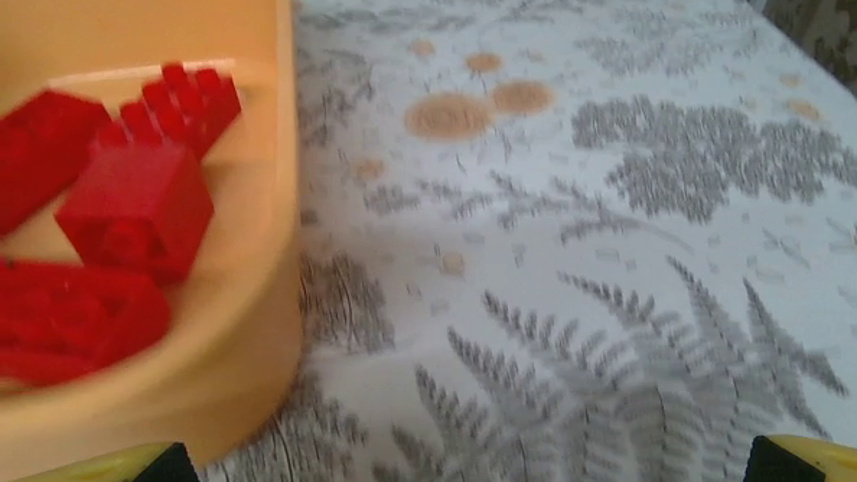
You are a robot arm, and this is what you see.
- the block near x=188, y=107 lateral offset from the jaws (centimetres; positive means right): -11.8
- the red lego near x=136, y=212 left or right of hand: left
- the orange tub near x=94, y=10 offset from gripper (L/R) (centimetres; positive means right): -17.4
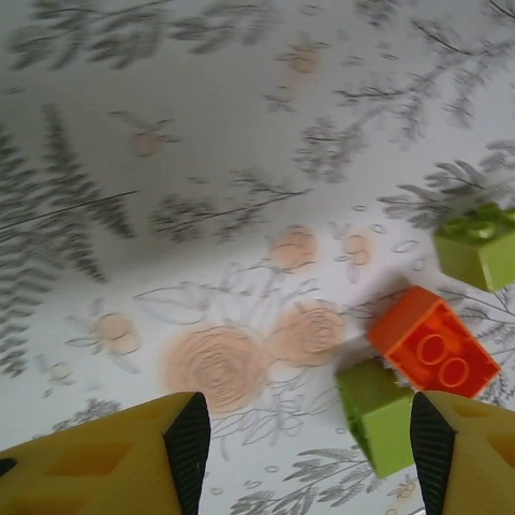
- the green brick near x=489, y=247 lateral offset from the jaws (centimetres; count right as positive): 6.6
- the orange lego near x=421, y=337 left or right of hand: right
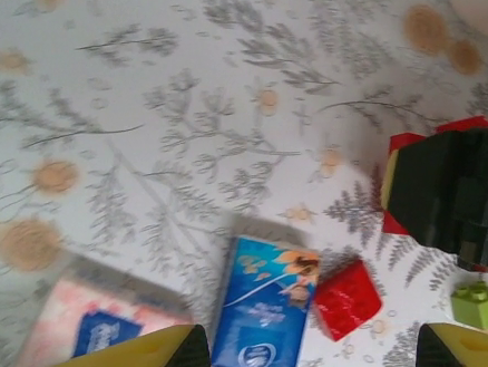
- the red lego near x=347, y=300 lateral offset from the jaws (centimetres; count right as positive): 2.4
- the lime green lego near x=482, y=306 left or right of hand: right
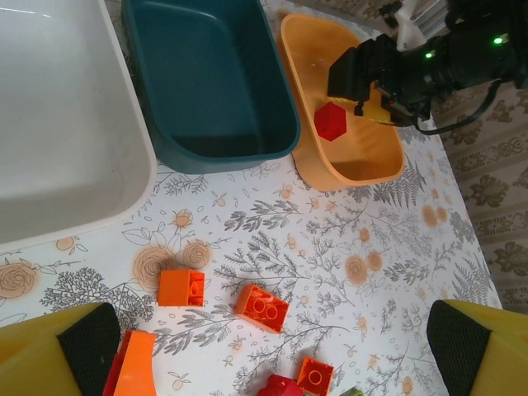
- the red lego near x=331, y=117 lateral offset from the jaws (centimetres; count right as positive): 8.6
